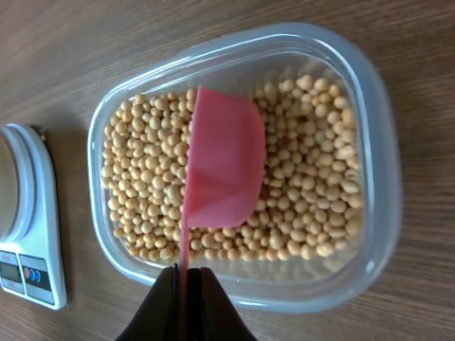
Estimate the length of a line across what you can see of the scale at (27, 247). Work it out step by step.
Actual span ≈ 21.6 cm
Opposite edges: (14, 124), (32, 301)
Span in pixels = sqrt((32 - 14)^2 + (301 - 124)^2) = 178 px
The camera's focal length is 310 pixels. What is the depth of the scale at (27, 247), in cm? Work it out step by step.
Depth = focal length * actual span / span in pixels = 310 * 21.6 / 178 = 37.6 cm
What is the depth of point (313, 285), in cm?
11.9
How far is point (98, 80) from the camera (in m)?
0.305
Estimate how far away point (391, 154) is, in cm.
10.2
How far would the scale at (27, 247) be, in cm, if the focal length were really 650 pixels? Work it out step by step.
Depth = focal length * actual span / span in pixels = 650 * 21.6 / 178 = 78.9 cm
